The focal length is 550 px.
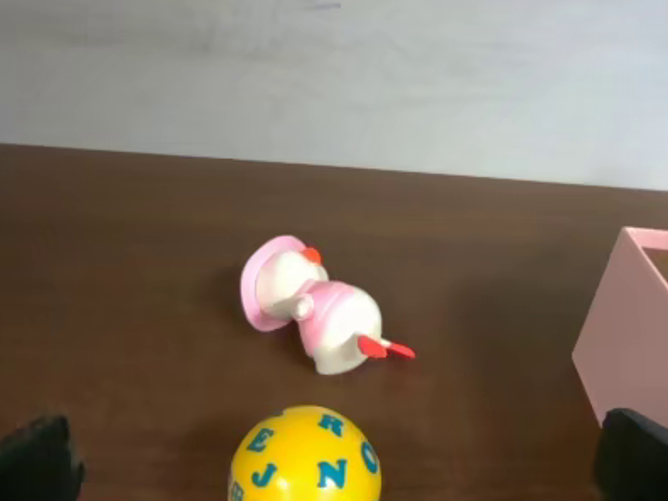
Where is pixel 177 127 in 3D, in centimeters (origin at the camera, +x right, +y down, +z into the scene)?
(-17.1, -13.5, 60.2)

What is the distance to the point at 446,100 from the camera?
1.902 feet

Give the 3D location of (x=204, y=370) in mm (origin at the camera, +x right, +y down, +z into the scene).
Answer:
(-80, 74, 341)

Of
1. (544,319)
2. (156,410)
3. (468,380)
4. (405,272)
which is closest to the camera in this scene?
(156,410)

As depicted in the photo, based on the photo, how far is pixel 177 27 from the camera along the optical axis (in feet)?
1.807

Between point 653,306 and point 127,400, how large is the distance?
29.3 cm

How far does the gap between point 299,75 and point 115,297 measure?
30.4 centimetres

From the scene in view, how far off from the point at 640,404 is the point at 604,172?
0.403 metres

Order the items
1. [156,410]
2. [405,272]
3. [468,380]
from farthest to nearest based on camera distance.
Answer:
[405,272]
[468,380]
[156,410]

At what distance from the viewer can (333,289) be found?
34.0cm

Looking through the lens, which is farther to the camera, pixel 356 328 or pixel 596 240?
pixel 596 240

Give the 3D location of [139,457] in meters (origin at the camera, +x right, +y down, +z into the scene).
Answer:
(-0.101, 0.107, 0.285)

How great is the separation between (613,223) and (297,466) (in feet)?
1.486

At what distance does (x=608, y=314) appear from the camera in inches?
12.84

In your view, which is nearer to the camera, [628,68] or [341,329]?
[341,329]

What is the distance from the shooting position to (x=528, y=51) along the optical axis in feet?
1.817

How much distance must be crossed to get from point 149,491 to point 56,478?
0.202 m

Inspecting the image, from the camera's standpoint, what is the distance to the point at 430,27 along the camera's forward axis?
1.788ft

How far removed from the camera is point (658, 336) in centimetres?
27.4

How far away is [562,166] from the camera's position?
0.615 meters

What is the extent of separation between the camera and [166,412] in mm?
311

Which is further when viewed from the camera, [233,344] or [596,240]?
[596,240]

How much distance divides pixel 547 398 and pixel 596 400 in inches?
1.12
